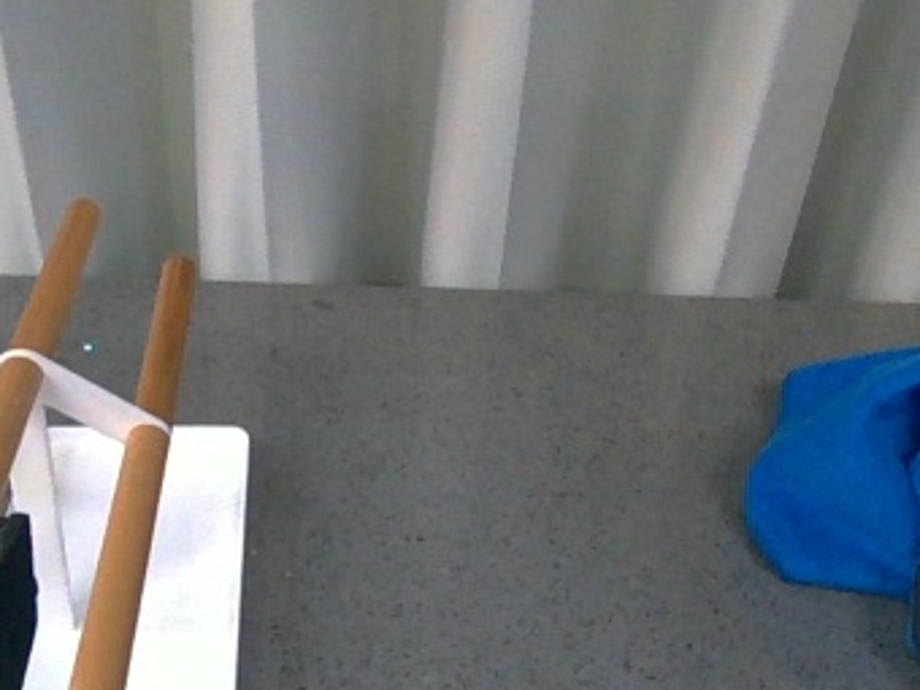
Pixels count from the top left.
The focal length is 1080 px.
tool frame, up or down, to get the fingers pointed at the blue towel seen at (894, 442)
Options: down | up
down
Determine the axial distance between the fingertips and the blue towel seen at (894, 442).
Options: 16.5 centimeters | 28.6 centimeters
28.6 centimeters
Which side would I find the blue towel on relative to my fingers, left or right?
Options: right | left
right
